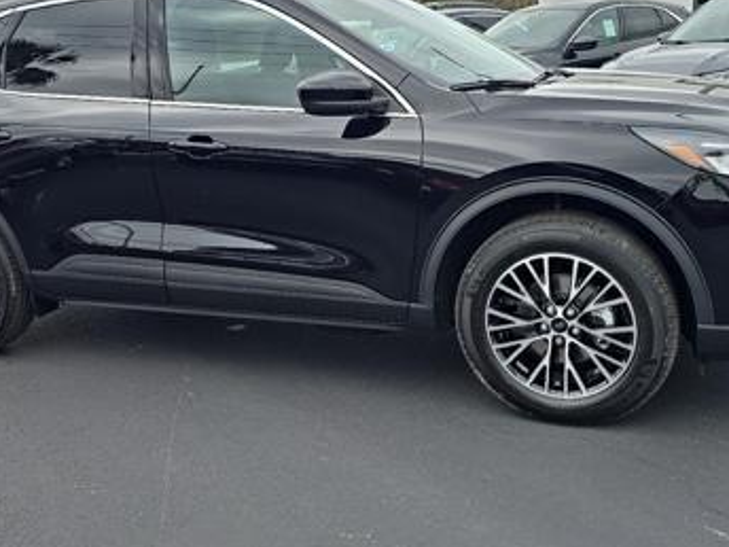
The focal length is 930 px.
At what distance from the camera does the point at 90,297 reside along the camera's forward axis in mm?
4189

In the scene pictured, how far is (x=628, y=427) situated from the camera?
3.47 meters

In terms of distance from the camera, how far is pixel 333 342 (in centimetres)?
443

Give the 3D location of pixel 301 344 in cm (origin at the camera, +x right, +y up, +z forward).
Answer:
(-30, -33, 442)

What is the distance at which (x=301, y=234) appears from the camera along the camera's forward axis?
3.69 meters

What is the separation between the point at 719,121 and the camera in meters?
3.27

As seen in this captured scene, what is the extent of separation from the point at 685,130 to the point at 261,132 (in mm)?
1596

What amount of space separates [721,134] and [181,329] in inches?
108

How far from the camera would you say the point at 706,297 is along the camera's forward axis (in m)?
3.27

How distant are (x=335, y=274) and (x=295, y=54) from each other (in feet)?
2.94

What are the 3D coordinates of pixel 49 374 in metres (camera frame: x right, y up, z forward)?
(-1.42, -0.45, 4.24)

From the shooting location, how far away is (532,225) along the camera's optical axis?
338cm

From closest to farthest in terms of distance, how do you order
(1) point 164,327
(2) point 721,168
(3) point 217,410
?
(2) point 721,168 → (3) point 217,410 → (1) point 164,327

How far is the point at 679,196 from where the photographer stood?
10.5ft

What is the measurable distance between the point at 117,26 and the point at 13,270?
1.22m

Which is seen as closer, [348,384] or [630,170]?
[630,170]

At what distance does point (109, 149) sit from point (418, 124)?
53.7 inches

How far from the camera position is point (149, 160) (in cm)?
385

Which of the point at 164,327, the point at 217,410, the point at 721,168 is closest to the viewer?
the point at 721,168

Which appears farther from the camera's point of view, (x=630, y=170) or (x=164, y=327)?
(x=164, y=327)

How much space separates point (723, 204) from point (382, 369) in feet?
5.29

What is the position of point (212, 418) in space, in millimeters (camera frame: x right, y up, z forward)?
(-595, -565, 3699)

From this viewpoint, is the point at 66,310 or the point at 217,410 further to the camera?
the point at 66,310
